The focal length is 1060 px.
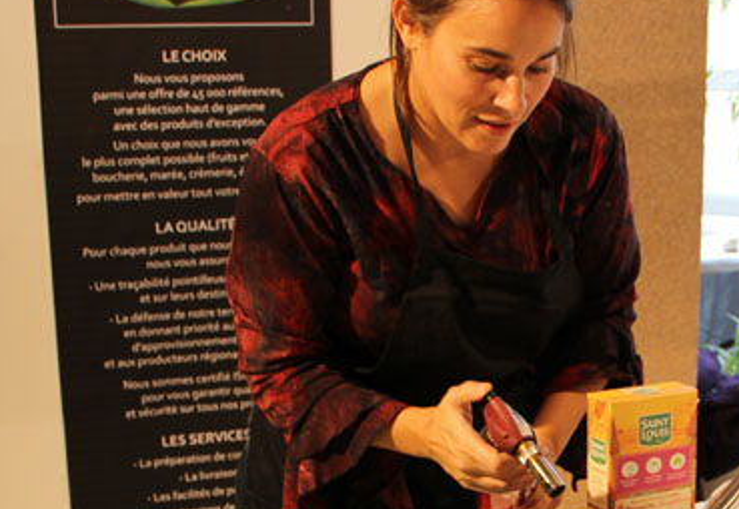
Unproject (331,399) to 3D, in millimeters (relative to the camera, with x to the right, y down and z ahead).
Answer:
(-52, 199, 1450)

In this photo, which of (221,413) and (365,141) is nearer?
(365,141)

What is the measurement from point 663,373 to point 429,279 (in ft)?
5.15

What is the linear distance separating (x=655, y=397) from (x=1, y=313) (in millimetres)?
1578

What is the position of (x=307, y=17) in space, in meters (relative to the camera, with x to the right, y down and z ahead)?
(-0.15, -0.55, 2.49)

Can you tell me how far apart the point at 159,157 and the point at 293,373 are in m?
1.07

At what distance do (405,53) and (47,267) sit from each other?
47.0 inches

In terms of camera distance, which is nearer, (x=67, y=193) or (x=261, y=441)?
(x=261, y=441)

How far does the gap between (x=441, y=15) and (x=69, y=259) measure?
1.29 m

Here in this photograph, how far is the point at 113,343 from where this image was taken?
2427mm

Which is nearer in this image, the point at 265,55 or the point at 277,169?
the point at 277,169

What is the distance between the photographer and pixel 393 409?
1423 millimetres

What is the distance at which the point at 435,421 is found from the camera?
135 cm

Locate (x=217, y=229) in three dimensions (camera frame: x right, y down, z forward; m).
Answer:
(-0.36, -0.06, 2.48)

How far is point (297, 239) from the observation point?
58.7 inches

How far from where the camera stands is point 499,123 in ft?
4.64

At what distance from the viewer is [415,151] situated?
1564mm

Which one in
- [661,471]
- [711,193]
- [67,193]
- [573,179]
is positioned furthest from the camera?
[711,193]

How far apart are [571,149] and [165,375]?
1241 millimetres

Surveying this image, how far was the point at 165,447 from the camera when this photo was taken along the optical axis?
97.2 inches

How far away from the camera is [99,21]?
7.66 ft

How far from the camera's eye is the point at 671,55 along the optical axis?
2.80 m

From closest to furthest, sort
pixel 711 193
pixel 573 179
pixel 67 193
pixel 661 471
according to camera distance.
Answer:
pixel 661 471 < pixel 573 179 < pixel 67 193 < pixel 711 193
